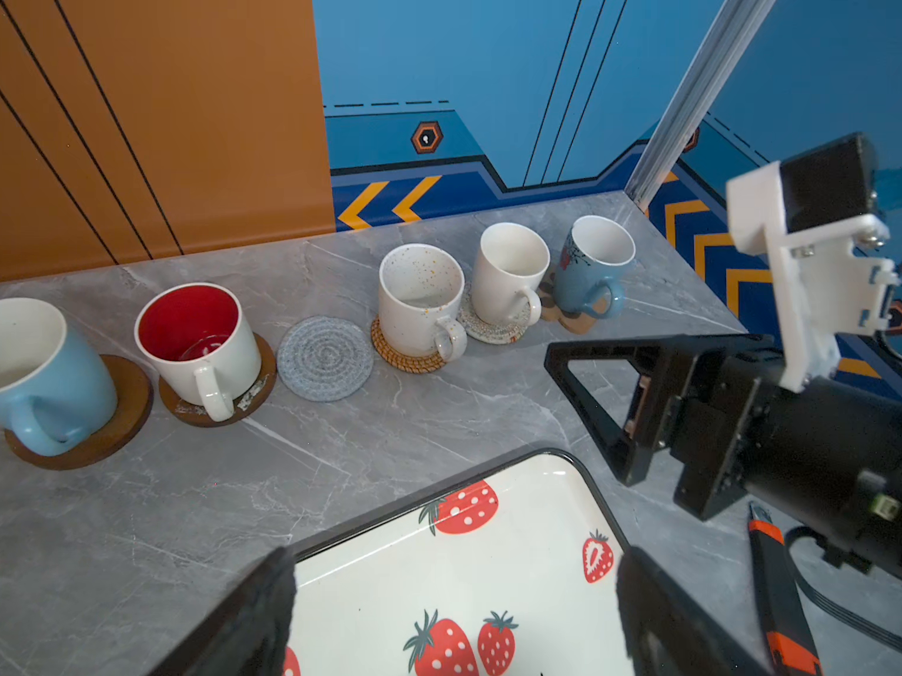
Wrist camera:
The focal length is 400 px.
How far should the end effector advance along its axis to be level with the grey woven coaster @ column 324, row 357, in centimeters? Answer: About 34.0cm
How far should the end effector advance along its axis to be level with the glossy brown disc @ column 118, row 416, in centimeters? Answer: About 25.1cm
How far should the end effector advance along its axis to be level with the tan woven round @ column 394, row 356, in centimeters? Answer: About 35.5cm
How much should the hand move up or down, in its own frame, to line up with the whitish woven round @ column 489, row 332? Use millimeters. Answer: 126mm down
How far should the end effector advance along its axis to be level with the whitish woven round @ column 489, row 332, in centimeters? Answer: About 40.2cm
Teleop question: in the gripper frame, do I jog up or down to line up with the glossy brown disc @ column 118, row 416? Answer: Down
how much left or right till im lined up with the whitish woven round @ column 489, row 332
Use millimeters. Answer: 46mm right
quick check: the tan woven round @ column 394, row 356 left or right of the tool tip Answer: Left
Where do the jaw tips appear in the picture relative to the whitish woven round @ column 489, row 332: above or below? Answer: Below
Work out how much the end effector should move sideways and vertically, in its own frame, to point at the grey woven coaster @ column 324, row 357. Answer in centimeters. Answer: 14.8cm left, 12.5cm down
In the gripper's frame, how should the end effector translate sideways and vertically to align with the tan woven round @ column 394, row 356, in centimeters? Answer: 7.1cm left, 13.4cm down
